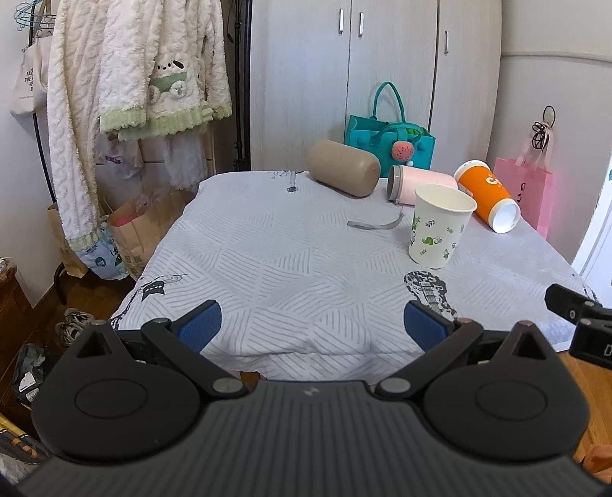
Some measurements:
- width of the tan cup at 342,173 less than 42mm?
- no
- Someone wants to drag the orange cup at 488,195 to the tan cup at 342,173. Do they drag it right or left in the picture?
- left
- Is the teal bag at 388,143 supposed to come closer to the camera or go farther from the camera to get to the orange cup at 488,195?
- closer
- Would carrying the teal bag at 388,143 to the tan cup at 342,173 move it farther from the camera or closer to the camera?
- closer
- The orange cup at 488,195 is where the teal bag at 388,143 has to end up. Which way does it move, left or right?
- right
